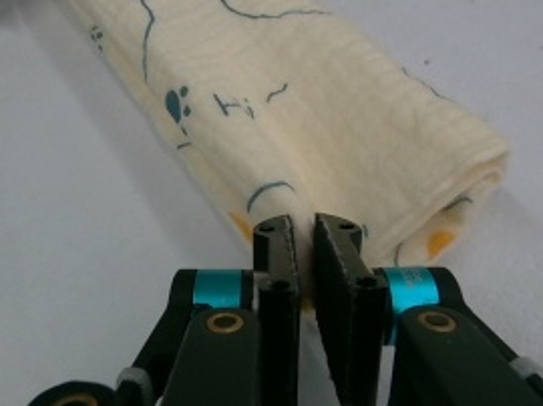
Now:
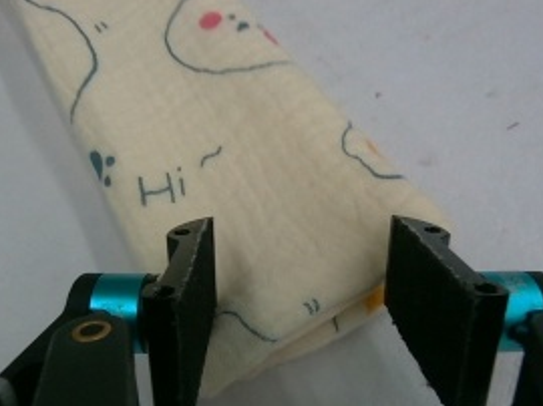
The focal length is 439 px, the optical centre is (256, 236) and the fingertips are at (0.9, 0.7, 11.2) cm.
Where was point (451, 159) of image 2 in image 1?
[509, 114]
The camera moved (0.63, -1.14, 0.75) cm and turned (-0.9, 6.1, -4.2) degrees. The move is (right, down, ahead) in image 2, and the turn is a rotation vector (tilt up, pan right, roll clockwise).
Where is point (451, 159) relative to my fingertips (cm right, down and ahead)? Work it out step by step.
Same point in image 1: (509, 114)
Lens distortion: small
Corrected for the turn = (509, 114) rotated by (0.9, -6.1, 4.2) degrees = (459, 130)
Disparity in y = 130 - 159 = -29 px
Pixels from centre = 130 - 236 = -106 px
Depth = (focal length × move down - pixels from centre × move ahead) / disparity = (439 × (-1.14) - (-106) × 0.75) / (-29) = (-500.46 - (-79.5)) / (-29) = -420.96 / (-29) = 14.5 cm
Right of the camera = (x - centre x) × depth / focal length = (451 - 256) × 14.5 / 439 = 6.4 cm
Down from the camera = (y - centre y) × depth / focal length = (159 - 236) × 14.5 / 439 = -2.5 cm
From the fingertips = (right, down, depth) - fingertips = (6.4, -2.5, 14.5) - (0.9, 0.7, 11.2) = (5.5, -3.2, 3.3) cm
Is that point where the fingertips would close? no
